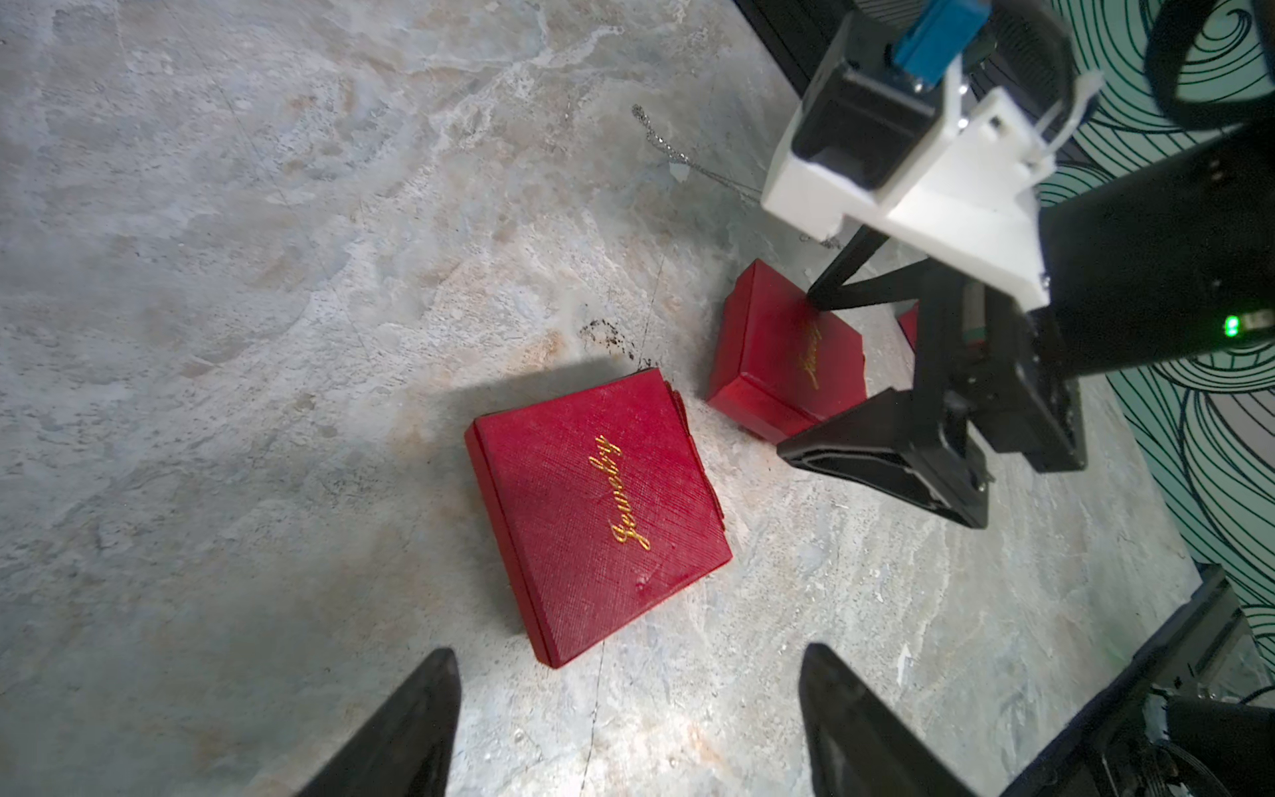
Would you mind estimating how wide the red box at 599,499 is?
Best guess: 8.8 centimetres.

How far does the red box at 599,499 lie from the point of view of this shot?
Close to 17.1 centimetres.

